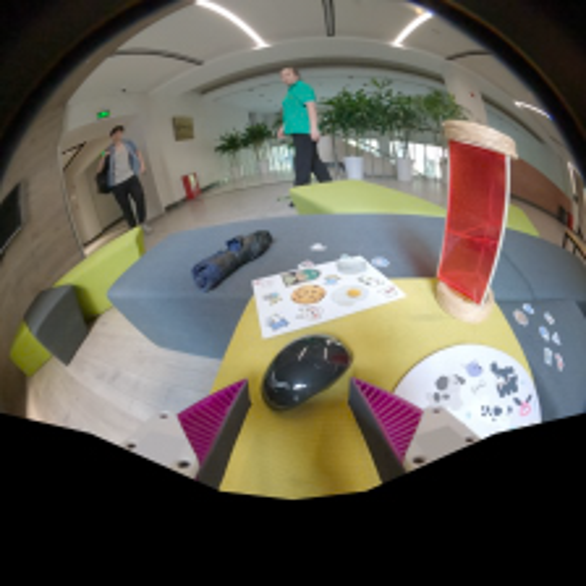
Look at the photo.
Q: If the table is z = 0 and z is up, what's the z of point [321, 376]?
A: 2.2 centimetres.
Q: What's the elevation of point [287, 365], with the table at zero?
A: 2.9 centimetres.
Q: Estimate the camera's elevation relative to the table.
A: 20.6 centimetres.
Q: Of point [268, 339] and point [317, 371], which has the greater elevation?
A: Point [317, 371].
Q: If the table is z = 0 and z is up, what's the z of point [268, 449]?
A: 0.0 centimetres.
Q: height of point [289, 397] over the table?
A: 2.0 centimetres.
